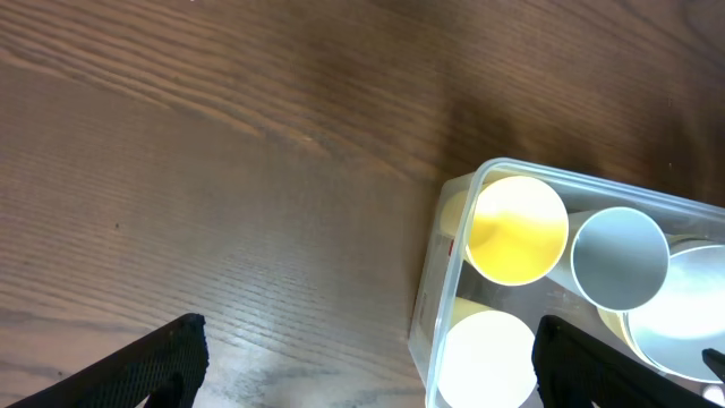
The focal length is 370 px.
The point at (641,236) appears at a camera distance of 0.269 m.
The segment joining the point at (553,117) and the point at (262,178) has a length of 0.278 m.
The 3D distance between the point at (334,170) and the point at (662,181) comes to 0.330 m.
